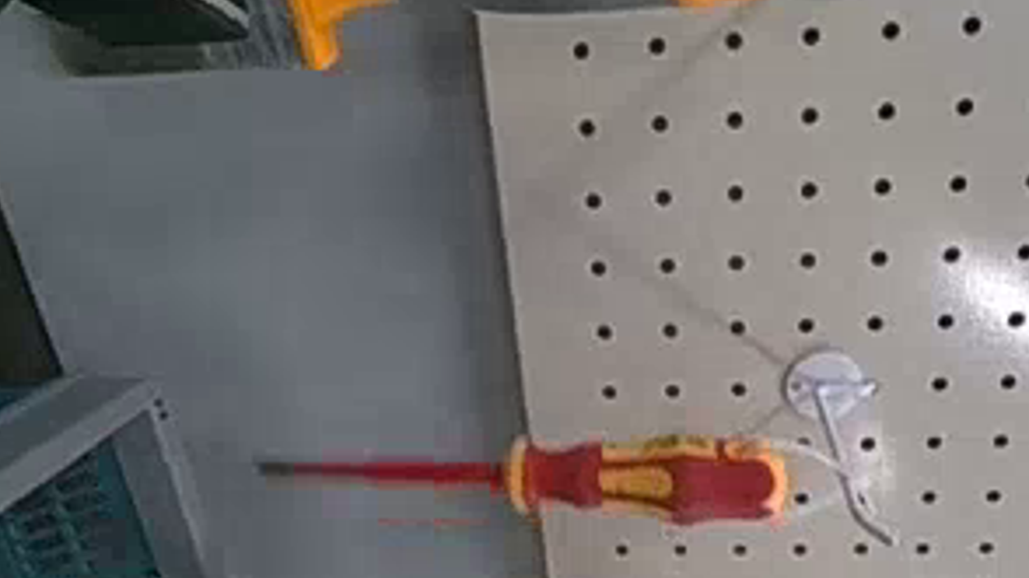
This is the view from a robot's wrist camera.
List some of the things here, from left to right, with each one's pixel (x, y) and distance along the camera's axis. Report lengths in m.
- red yellow screwdriver: [673, 478]; 0.260 m
- metal pegboard hook: [824, 387]; 0.328 m

